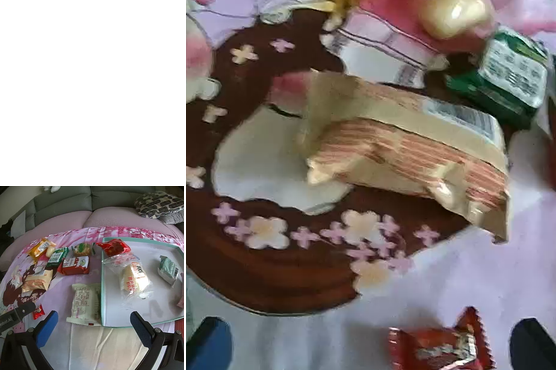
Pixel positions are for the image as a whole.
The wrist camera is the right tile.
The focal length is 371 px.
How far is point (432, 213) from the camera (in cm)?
17.0
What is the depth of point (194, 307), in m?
0.13
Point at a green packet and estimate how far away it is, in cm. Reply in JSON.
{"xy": [508, 78], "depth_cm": 18.3}
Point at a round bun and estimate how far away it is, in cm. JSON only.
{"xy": [454, 6], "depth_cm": 19.9}
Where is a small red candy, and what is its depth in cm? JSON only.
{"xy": [439, 352], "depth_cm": 13.5}
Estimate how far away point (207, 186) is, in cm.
15.0
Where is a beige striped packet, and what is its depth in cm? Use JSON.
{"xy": [406, 150], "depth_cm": 13.6}
